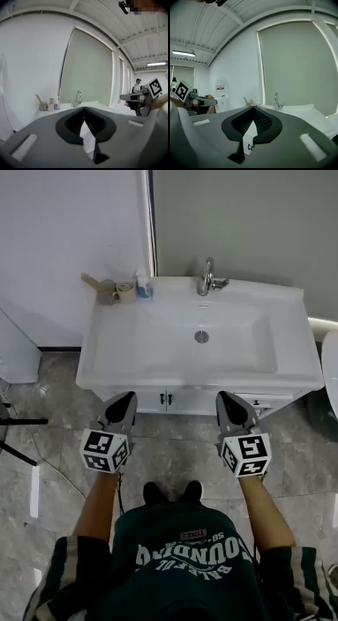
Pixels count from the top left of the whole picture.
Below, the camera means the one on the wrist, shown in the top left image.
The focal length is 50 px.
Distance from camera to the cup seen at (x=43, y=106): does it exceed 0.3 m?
yes

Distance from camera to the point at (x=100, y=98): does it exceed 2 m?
no

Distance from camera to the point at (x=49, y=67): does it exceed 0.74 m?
no

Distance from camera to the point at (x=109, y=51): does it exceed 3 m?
no

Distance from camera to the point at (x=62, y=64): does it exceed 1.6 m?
no

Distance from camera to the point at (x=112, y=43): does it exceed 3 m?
no

